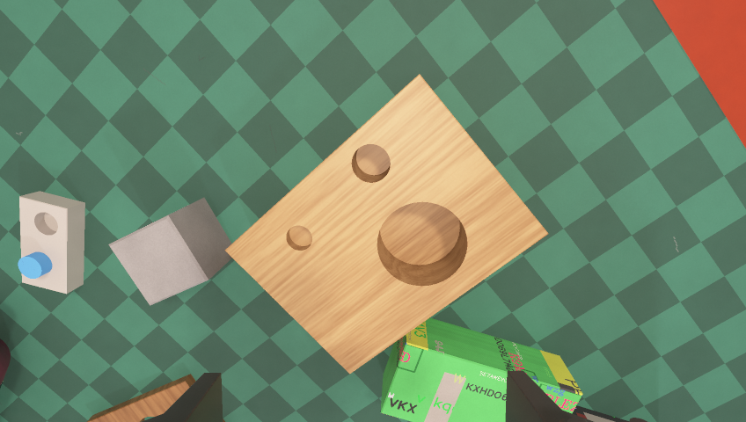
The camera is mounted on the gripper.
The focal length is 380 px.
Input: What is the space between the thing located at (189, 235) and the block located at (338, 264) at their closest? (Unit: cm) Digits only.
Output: 1.8
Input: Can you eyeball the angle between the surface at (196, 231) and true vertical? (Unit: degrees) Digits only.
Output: 0
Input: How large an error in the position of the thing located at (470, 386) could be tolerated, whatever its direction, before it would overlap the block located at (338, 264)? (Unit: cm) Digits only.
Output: 0.6
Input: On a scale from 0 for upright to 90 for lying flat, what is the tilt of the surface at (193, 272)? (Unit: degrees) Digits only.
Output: 89
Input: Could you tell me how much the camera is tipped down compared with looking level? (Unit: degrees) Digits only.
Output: 73
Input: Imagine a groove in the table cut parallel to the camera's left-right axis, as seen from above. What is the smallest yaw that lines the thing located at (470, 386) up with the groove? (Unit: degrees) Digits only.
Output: 16
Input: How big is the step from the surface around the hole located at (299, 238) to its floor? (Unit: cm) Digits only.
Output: 0.7
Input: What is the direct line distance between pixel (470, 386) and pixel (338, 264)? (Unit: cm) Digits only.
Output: 11.3
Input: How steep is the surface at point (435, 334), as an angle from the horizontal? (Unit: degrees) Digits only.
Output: 90
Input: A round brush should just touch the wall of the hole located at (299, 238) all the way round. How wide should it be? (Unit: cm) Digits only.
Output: 1.5
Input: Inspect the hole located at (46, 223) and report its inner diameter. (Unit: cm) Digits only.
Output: 1.6
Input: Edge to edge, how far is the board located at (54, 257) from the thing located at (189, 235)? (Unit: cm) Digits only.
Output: 4.8
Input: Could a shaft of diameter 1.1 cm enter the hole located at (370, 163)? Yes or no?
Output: Yes.
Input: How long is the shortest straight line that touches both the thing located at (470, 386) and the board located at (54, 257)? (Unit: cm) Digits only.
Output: 22.8
